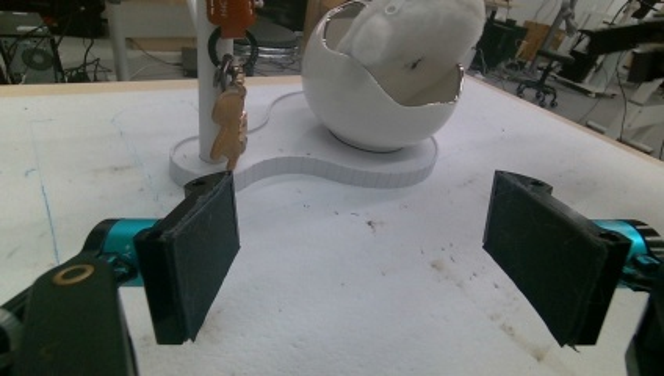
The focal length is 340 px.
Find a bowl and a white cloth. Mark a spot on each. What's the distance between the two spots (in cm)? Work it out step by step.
Bowl: at (384, 110), depth: about 24.5 cm
White cloth: at (407, 36), depth: about 22.8 cm
Difference in the image plane: about 4.8 cm
Depth difference = 24.5 - 22.8 = 1.7 cm
Distance = sqrt(difference in the image plane^2 + depth difference^2) = sqrt(4.8^2 + 1.7^2) = 5.1 cm
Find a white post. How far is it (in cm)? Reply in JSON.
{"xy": [205, 94], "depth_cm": 21.3}
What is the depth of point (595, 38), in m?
0.311
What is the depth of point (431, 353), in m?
0.168
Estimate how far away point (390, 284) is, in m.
0.199
